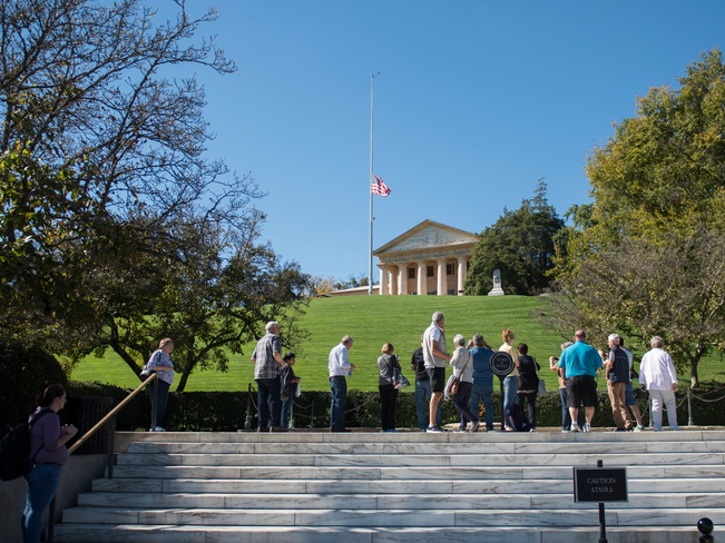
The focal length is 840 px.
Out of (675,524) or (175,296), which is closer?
(675,524)

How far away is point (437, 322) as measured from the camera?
14900 mm

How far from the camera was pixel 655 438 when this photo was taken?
44.5 feet

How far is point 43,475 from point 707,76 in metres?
34.0

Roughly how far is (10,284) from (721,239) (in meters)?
23.5

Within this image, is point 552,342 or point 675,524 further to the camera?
point 552,342

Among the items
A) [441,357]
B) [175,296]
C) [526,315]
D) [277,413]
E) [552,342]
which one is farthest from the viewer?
[526,315]

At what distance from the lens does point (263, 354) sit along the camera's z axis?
1487 centimetres

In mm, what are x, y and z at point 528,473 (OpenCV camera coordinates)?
(2421, 2947, 12127)

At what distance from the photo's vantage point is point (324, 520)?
36.0 ft

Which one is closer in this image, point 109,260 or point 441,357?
point 109,260

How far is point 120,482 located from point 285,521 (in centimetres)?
268

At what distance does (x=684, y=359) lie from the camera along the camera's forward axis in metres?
27.9

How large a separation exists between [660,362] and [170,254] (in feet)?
28.4

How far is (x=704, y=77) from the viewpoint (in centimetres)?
3558

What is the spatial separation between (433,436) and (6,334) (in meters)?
8.41

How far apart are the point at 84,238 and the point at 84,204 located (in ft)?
1.63

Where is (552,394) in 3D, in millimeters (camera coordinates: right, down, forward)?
(5284, 3415, 23028)

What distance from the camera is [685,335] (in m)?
25.4

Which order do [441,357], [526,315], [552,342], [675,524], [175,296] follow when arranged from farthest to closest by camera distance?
[526,315] > [552,342] > [175,296] > [441,357] > [675,524]

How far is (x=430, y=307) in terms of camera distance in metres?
58.0

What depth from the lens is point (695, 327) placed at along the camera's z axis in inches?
1002

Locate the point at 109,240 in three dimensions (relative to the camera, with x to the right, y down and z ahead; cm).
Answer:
(-317, -38, 1062)
